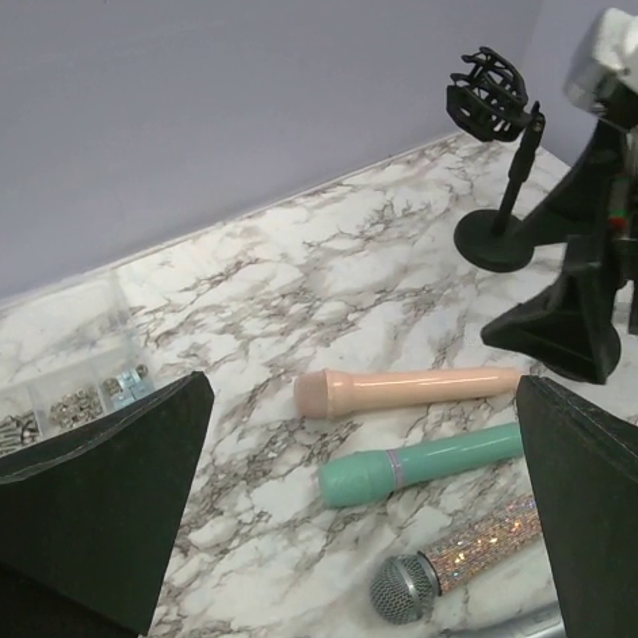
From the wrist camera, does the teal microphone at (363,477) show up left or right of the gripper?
Left.

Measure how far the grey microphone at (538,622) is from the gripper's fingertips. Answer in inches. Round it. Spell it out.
Fourteen inches.

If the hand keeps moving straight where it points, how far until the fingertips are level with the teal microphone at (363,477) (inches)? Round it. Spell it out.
Four inches.

